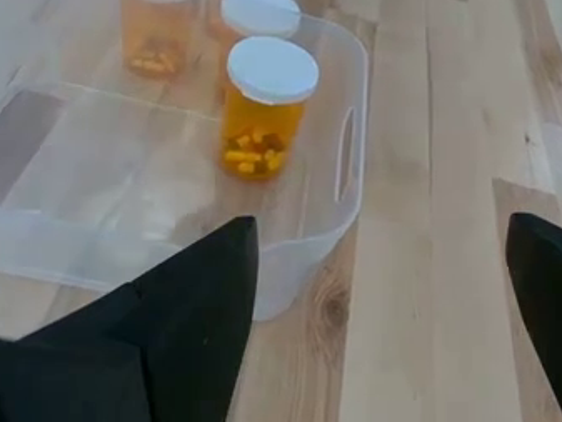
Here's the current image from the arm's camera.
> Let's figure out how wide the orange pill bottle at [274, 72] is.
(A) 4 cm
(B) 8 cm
A
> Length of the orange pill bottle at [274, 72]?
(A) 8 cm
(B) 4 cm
A
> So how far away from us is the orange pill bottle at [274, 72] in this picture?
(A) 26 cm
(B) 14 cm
A
